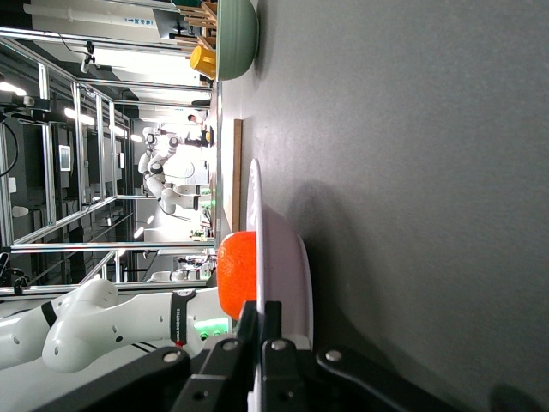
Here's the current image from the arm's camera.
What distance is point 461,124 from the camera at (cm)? Roughly 10.2 cm.
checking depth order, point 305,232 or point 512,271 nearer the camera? Point 512,271.
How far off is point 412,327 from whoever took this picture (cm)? Roughly 12.3 cm.
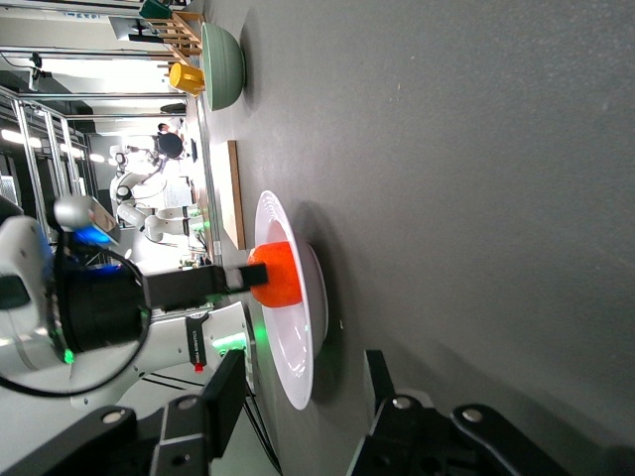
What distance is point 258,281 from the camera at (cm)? Roughly 36.1 cm.
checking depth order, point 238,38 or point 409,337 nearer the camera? Point 409,337.
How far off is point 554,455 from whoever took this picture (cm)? Roughly 13.8 cm.
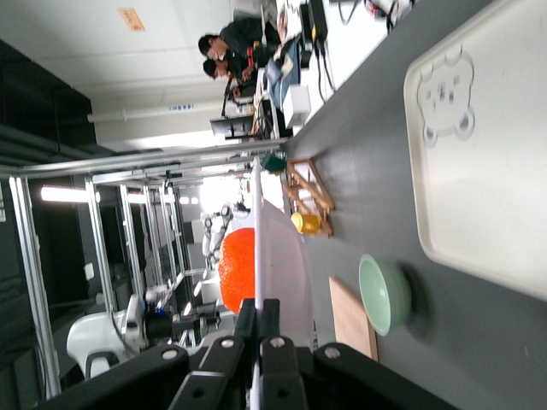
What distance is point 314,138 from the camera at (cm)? Roughly 109.5 cm.
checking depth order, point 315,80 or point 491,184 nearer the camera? Point 491,184.
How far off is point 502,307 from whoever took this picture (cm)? Roughly 35.3 cm.
